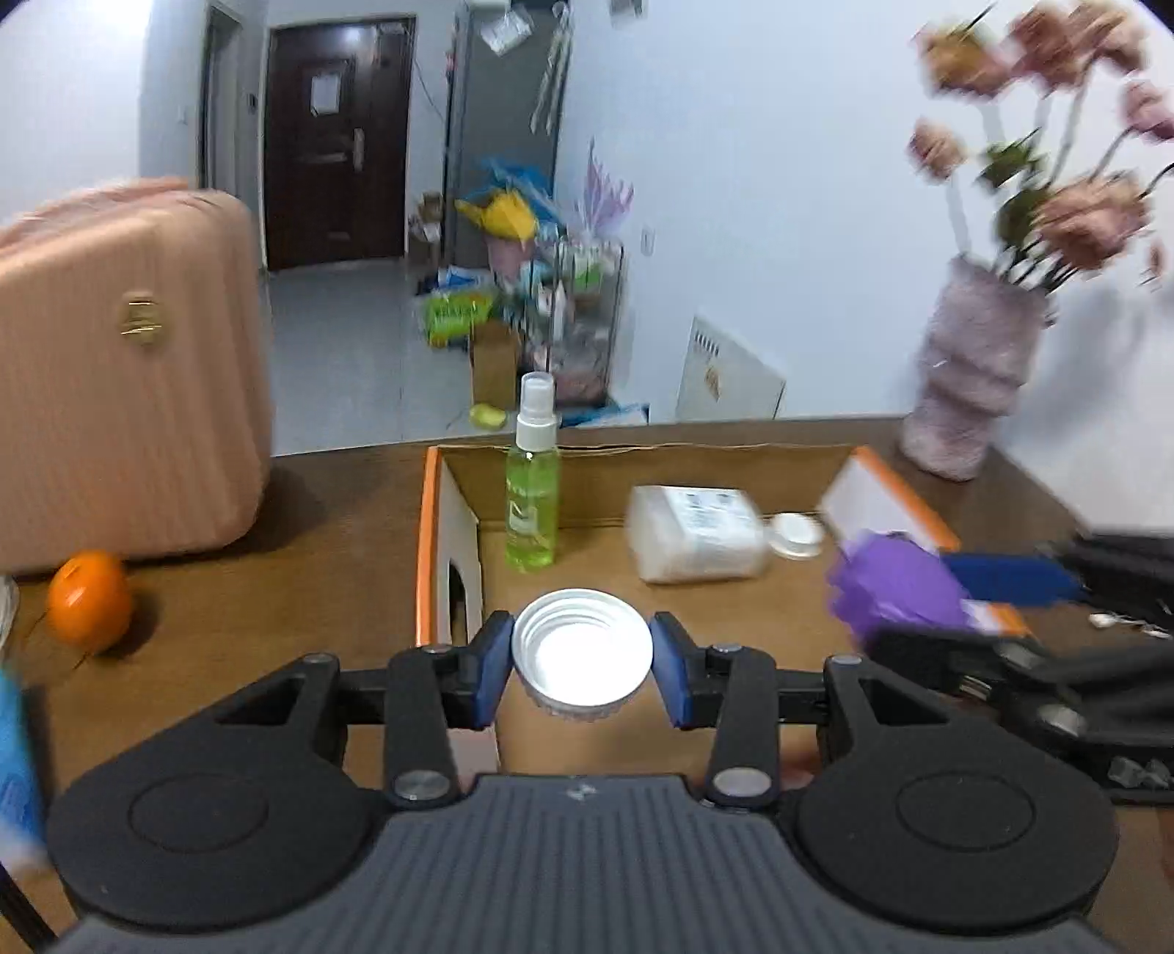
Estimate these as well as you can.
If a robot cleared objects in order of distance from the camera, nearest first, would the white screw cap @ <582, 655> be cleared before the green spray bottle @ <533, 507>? yes
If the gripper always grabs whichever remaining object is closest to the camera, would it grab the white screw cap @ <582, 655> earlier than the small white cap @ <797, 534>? yes
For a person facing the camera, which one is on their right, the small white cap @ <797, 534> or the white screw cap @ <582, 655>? the white screw cap
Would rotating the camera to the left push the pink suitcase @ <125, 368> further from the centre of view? no
